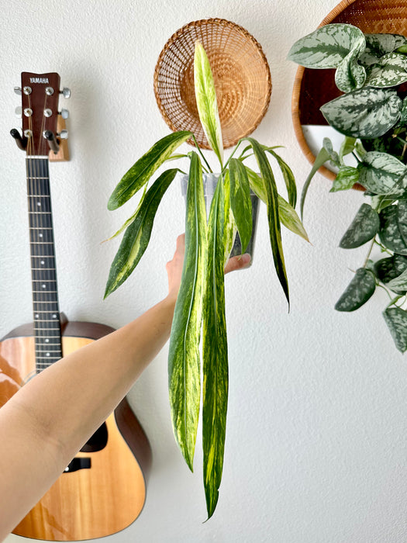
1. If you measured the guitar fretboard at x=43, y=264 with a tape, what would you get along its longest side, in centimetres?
I make the guitar fretboard at x=43, y=264 about 44.1 centimetres.
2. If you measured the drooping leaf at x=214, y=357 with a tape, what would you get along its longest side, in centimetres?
I make the drooping leaf at x=214, y=357 about 43.1 centimetres.
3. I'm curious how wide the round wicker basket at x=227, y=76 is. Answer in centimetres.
It's about 24.9 centimetres across.
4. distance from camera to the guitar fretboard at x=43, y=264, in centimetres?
It's roughly 142.5 centimetres from the lens.
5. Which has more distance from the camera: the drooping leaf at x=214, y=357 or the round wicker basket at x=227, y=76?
The round wicker basket is further away.
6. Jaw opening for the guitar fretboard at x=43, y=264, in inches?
It measures about 1.9 inches.
